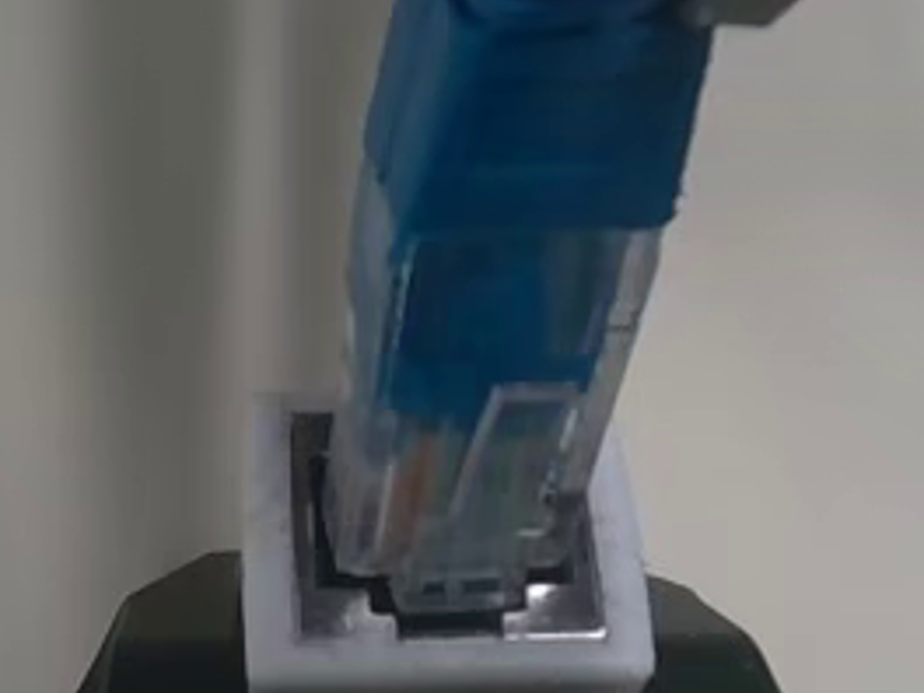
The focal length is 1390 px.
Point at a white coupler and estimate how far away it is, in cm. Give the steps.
Location: (449, 673)
Edge pixels: (246, 633), (652, 633)
Size in pixels = 652 - 246 = 406 px
Actual size ≈ 2.1 cm
Distance from the camera = focal length * actual size / size in pixels = 1390 * 2.1 / 406 = 7.2 cm
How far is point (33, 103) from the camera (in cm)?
12.3
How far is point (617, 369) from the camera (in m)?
0.062
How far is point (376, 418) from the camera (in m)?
0.064
